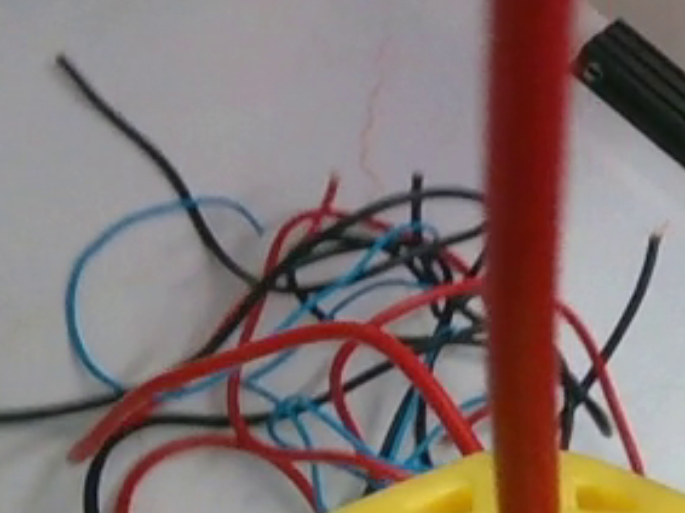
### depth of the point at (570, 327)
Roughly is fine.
about 36 centimeters

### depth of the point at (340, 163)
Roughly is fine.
about 37 centimeters

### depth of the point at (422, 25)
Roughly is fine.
about 46 centimeters

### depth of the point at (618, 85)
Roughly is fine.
about 49 centimeters

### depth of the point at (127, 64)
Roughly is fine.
about 35 centimeters

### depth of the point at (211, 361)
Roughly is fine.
about 26 centimeters

